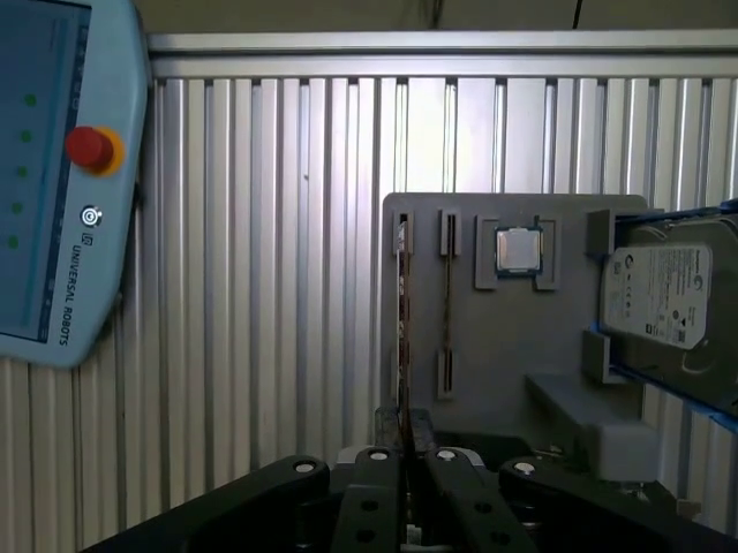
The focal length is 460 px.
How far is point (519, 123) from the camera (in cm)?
35.9
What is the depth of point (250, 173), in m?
0.373
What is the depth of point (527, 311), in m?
0.360
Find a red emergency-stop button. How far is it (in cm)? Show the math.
Position in the image: (90, 150)
Opposite edges: (80, 166), (98, 131)
Apparent size = sqrt((98 - 80)**2 + (166 - 131)**2) = 39 px
Actual size ~ 2.8 cm
Depth = focal length * actual size / apparent size = 460 * 2.8 / 39 = 33.0 cm
